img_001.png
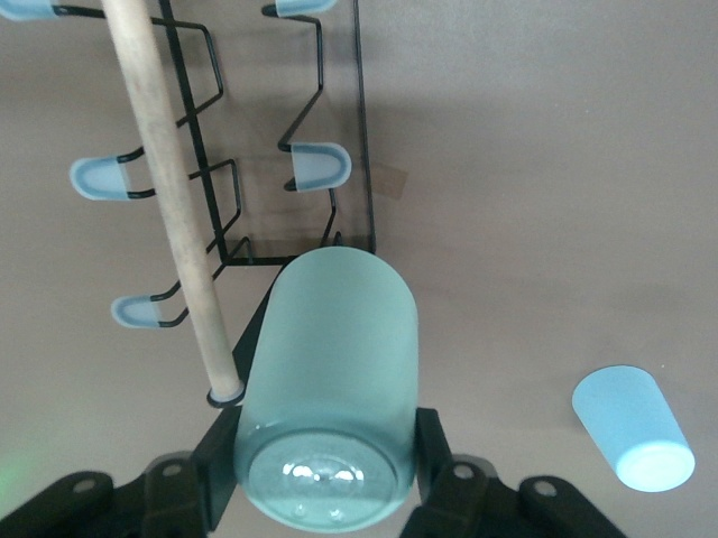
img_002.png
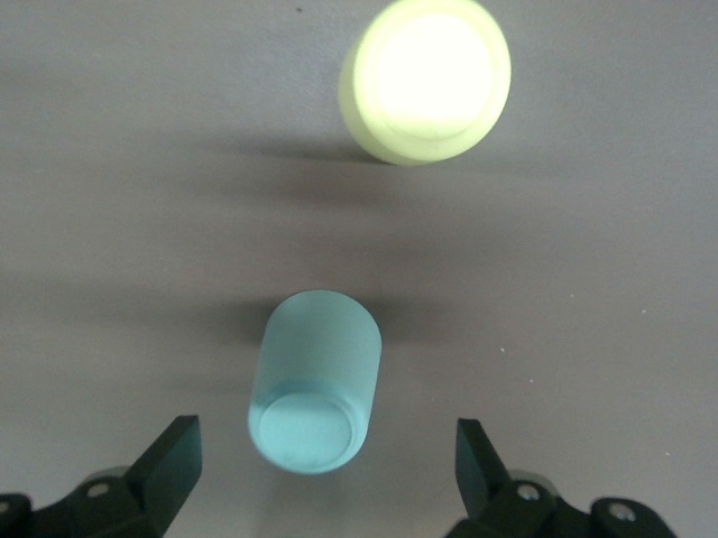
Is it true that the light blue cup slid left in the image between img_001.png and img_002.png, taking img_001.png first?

yes

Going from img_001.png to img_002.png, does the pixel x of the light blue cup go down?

yes

